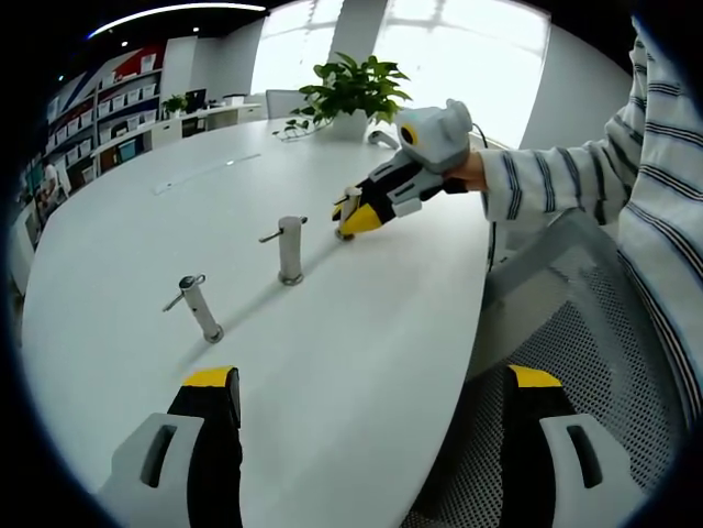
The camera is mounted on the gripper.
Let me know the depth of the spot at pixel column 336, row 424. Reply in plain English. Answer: In camera coordinates, the spot at pixel column 336, row 424 has a depth of 134 millimeters.
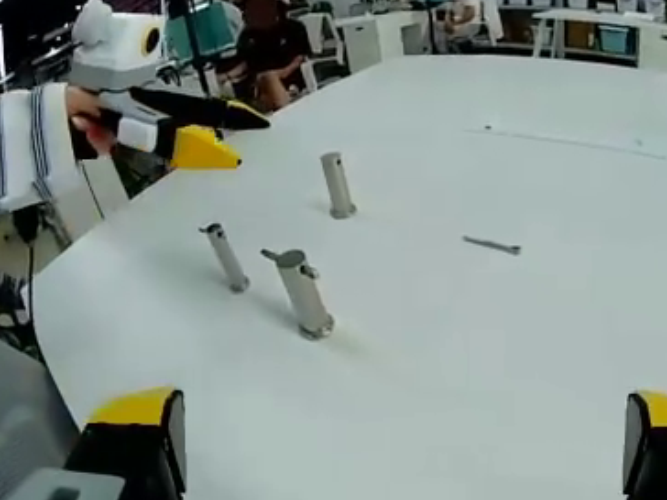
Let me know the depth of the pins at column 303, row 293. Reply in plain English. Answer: In camera coordinates, the pins at column 303, row 293 has a depth of 248 millimeters.
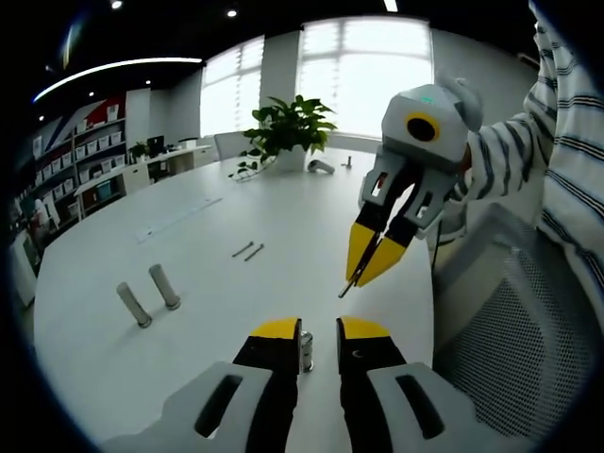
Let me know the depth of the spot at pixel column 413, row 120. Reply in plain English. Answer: In camera coordinates, the spot at pixel column 413, row 120 has a depth of 117 millimeters.
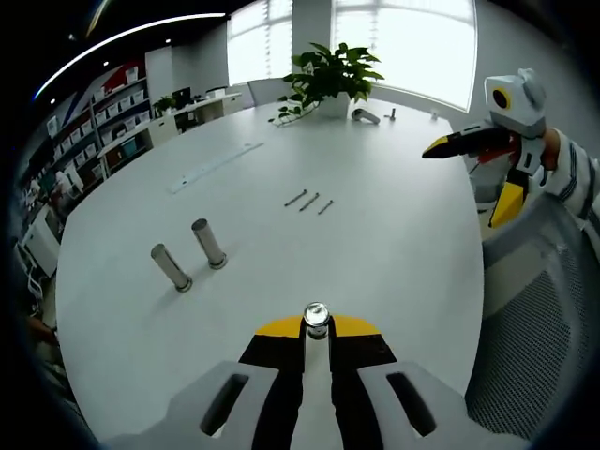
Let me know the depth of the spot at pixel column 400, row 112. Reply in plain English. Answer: In camera coordinates, the spot at pixel column 400, row 112 has a depth of 1098 millimeters.
